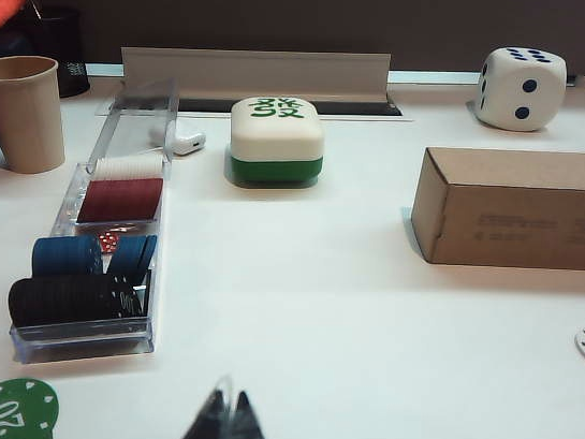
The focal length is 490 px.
> If the image were rotated 180 degrees, which side would the box at (498, 208) be on, right or left?
left
> Taking x to grow rightward, would the offset dx = x_object - x_centre for the green chip at (10, 419) be negative or positive?
negative
> Would the box at (498, 208) be cut away before the middle if you cropped the photo bit by bit from its right side?
yes
> Which sideways direction, left or right, would not bring the gripper nearer to the green chip at (10, 419) as the camera sees it?
right
